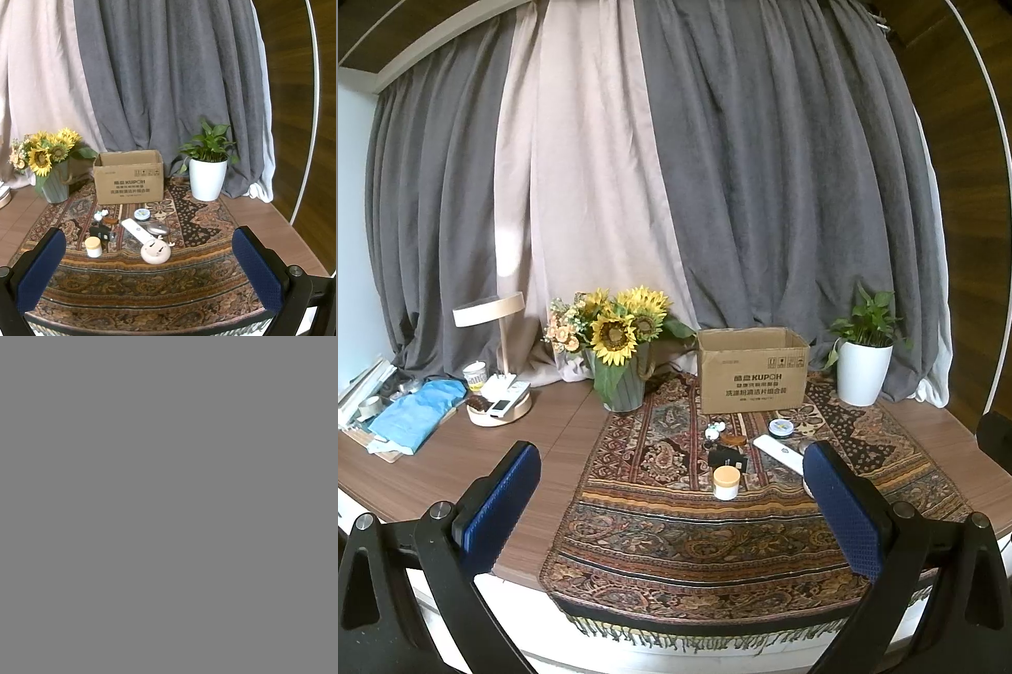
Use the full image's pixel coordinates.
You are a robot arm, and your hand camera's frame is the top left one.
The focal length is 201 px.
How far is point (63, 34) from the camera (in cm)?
60.9
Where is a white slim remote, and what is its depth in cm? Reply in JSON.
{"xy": [135, 230], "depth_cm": 54.2}
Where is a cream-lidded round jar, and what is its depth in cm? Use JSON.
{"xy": [93, 246], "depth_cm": 44.3}
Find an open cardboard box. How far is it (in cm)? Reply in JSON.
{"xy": [129, 176], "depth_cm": 64.2}
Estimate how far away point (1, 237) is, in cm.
49.2
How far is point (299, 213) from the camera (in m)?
0.47
